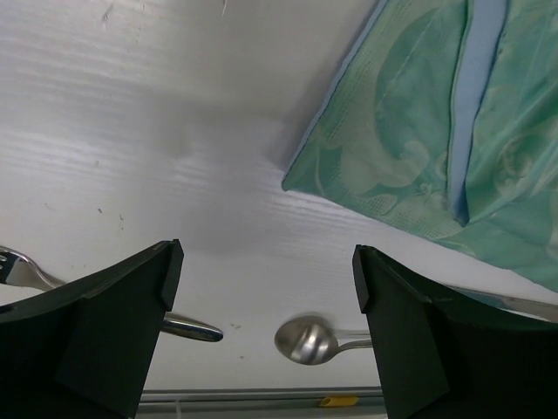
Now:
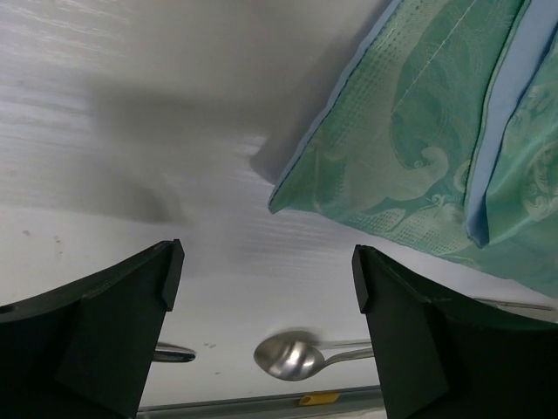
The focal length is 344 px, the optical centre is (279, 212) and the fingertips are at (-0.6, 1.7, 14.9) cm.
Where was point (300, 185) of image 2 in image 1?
[305, 170]
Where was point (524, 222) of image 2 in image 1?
[497, 201]
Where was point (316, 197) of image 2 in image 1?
[319, 181]
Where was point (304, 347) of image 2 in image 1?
[320, 331]
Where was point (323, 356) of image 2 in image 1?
[337, 341]
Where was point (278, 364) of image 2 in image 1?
[297, 348]
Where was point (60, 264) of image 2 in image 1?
[120, 240]
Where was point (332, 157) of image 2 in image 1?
[329, 146]
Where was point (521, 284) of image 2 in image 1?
[519, 274]
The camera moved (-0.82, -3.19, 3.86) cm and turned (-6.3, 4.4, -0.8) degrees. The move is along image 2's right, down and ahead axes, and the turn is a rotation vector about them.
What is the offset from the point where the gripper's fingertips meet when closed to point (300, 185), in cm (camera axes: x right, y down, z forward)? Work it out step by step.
Same point in image 1: (305, 170)
Lens distortion: small
With the camera's turn undone = (305, 170) rotated by (6.3, -4.4, 0.8) degrees = (280, 131)
Disparity in y = 131 − 185 = -54 px
Pixels from centre = 131 − 212 = -81 px
Depth = (focal length × move down − pixels from centre × move ahead) / disparity = (344 × (-3.19) − (-81) × 3.86) / (-54) = (-1097.36 − (-312.66)) / (-54) = -784.7 / (-54) = 14.5 cm
Right of the camera = (x − centre x) × depth / focal length = (300 − 279) × 14.5 / 344 = 0.9 cm
Down from the camera = (y − centre y) × depth / focal length = (185 − 212) × 14.5 / 344 = -1.1 cm
From the fingertips = (right, down, depth) − fingertips = (0.9, -1.1, 14.5) − (-0.6, 1.7, 14.9) = (1.5, -2.8, -0.4) cm
Between the fingers? no
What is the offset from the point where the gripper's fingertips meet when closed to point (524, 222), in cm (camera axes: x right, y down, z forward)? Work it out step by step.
Same point in image 1: (497, 201)
Lens distortion: small
With the camera's turn undone = (497, 201) rotated by (6.3, -4.4, 0.8) degrees = (464, 167)
Disparity in x = 464 − 524 = -60 px
Pixels from centre = 464 − 279 = 185 px
Depth = (focal length × move right − pixels from centre × move ahead) / disparity = (344 × (-0.82) − 185 × 3.86) / (-60) = (-282.08 − 714.1) / (-60) = -996.18 / (-60) = 16.6 cm
Right of the camera ≈ 12.0 cm
Down from the camera ≈ 0.5 cm
From the fingertips = (right, down, depth) − fingertips = (12.0, 0.5, 16.6) − (-0.6, 1.7, 14.9) = (12.6, -1.2, 1.7) cm
Between the fingers? no
